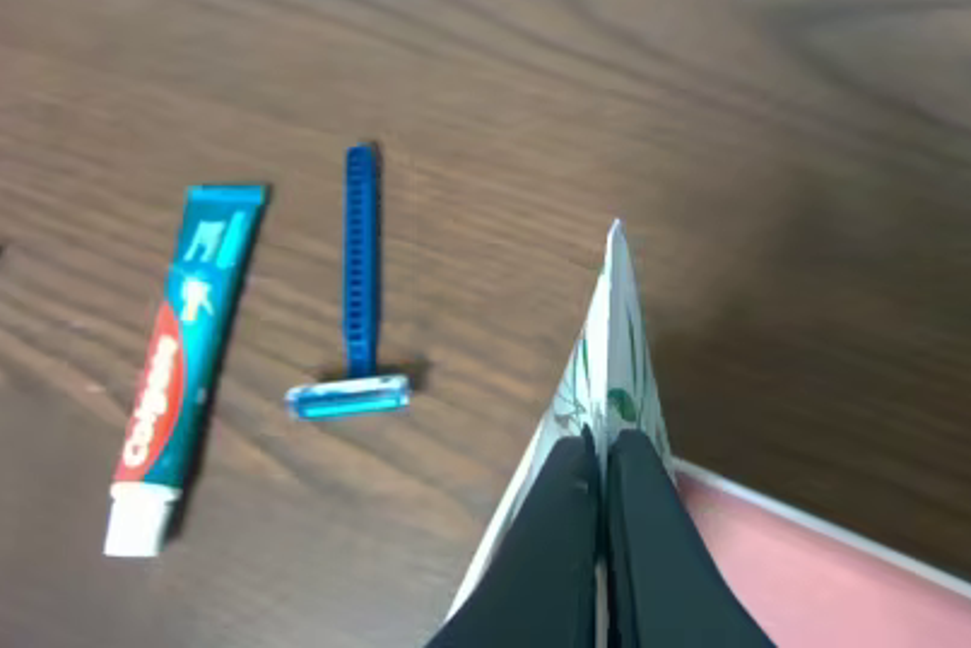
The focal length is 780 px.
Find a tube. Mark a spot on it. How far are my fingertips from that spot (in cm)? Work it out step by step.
Where the fingertips would meet: at (598, 498), depth: about 9.5 cm
Tube: at (225, 205), depth: about 32.9 cm
Forward = object depth - fingertip depth = 32.9 - 9.5 = 23.4 cm
Right of the fingertips: about -15.8 cm
Down from the fingertips: about -3.7 cm
Total distance = sqrt(forward^2 + right^2 + down^2) = sqrt(23.4^2 + (-15.8)^2 + (-3.7)^2) = 28.5 cm
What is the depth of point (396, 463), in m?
0.292
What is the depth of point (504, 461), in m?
0.290
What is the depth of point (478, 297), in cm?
31.6
